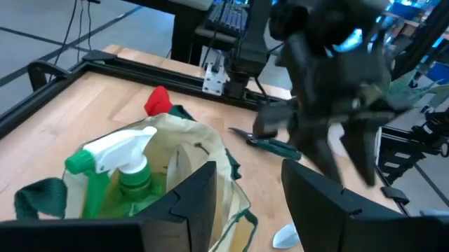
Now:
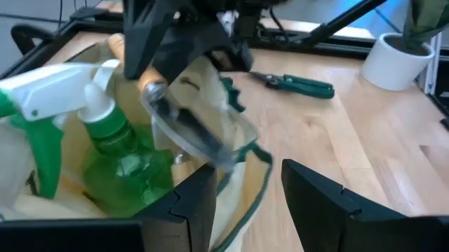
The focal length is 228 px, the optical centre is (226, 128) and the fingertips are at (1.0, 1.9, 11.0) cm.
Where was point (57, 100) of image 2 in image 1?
[115, 158]
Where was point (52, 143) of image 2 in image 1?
[101, 189]
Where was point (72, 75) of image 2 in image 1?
[129, 141]
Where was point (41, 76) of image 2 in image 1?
[113, 143]
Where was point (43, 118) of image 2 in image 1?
[104, 171]
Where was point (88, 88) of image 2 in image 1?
[133, 150]
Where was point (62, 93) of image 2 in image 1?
[119, 154]
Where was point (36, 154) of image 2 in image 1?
[89, 196]
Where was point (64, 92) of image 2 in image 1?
[121, 153]
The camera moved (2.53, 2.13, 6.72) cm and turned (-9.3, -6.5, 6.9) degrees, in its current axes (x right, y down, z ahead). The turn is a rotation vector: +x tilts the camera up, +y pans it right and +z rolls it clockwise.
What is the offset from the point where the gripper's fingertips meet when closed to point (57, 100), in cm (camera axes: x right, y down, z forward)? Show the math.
Same point in image 1: (115, 158)
Lens distortion: small
Without the rotation = (115, 158) rotated by (9.3, 6.5, -6.9) degrees = (148, 131)
Disparity in x = 148 − 57 = 91 px
Pixels from centre = 148 − 226 = -78 px
Depth = (focal length × move right − pixels from centre × move ahead) ÷ disparity = (228 × 2.53 − (-78) × 6.72) ÷ 91 = (576.84 − (-524.16)) ÷ 91 = 1101 ÷ 91 = 12.1 cm
Right of the camera = (x − centre x) × depth ÷ focal length = (57 − 226) × 12.1 ÷ 228 = -9.0 cm
Down from the camera = (y − centre y) × depth ÷ focal length = (100 − 128) × 12.1 ÷ 228 = -1.5 cm
From the fingertips = (right, down, depth) − fingertips = (-9.0, -1.5, 12.1) − (1.0, 1.9, 11.0) = (-10.0, -3.4, 1.1) cm
Would the fingertips close on that exact spot? no
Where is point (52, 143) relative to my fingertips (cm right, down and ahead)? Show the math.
Same point in image 1: (101, 189)
Lens distortion: small
Without the rotation = (101, 189) rotated by (9.3, 6.5, -6.9) degrees = (141, 160)
Disparity in x = 141 − 52 = 89 px
Pixels from centre = 141 − 226 = -85 px
Depth = (focal length × move right − pixels from centre × move ahead) ÷ disparity = (228 × 2.53 − (-85) × 6.72) ÷ 89 = (576.84 − (-571.2)) ÷ 89 = 1148.04 ÷ 89 = 12.9 cm
Right of the camera ≈ -10.0 cm
Down from the camera ≈ 0.9 cm
From the fingertips = (right, down, depth) − fingertips = (-10.0, 0.9, 12.9) − (1.0, 1.9, 11.0) = (-11.0, -1.0, 1.9) cm
Would the fingertips close on that exact spot? no
